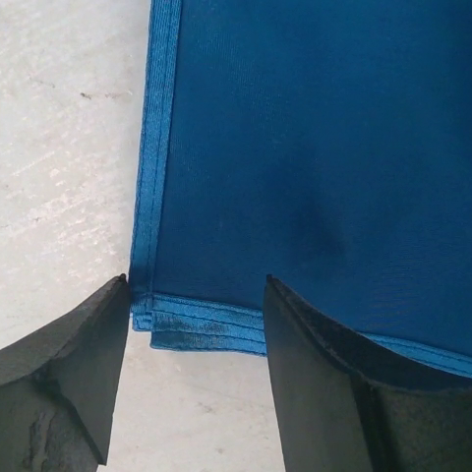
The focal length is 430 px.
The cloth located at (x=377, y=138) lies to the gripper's right.
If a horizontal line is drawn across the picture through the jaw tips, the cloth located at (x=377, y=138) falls above it.
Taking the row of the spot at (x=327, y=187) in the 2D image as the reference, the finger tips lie below it.
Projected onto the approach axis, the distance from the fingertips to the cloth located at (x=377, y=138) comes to 0.03 m.
